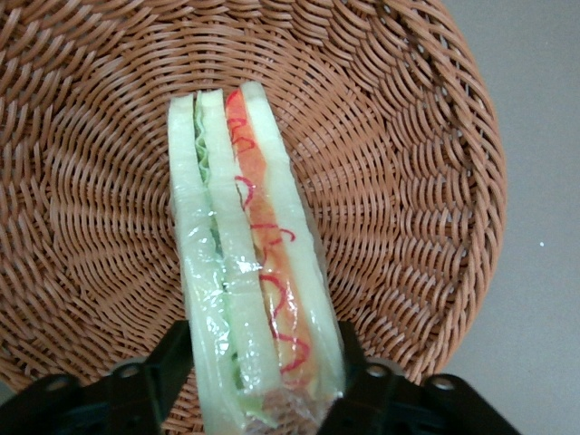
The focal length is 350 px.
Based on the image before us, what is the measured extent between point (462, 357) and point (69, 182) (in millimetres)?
289

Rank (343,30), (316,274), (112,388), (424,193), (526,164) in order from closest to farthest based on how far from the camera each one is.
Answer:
(112,388), (316,274), (343,30), (424,193), (526,164)

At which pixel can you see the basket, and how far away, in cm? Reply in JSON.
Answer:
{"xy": [407, 181], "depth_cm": 21.0}

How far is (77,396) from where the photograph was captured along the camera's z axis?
106mm

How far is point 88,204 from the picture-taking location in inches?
8.38

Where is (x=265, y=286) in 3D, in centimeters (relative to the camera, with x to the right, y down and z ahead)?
(-1.0, 2.5, 13.8)

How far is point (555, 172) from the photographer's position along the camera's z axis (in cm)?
22.3

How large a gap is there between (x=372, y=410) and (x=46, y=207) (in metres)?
0.219

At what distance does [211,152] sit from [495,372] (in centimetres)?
25.6

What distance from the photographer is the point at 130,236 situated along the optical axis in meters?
0.218

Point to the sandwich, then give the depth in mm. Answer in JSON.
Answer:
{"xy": [248, 255], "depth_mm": 142}

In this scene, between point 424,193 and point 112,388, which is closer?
point 112,388

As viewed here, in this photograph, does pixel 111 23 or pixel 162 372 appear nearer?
pixel 162 372

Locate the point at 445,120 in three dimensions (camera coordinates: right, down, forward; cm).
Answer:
(7.4, -4.9, 17.0)

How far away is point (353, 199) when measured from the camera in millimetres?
214

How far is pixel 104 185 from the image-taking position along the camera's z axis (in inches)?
8.27

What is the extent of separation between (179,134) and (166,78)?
0.054 m

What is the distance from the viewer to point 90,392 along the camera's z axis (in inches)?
4.31

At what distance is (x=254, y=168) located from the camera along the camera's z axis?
157mm
